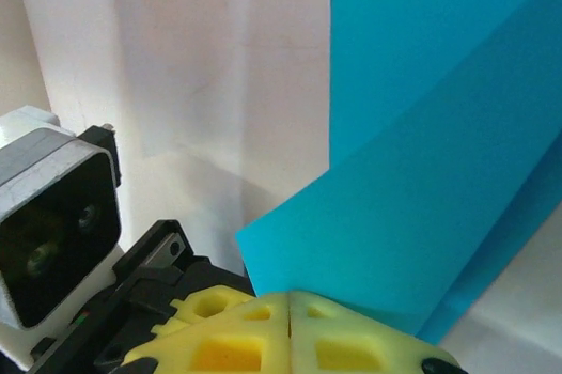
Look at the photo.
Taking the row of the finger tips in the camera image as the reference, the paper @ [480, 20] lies above it.
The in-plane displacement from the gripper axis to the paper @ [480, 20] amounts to 0.036 m right and 0.061 m up.
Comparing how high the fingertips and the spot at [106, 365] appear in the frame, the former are higher.
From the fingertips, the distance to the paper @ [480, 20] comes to 0.072 m.
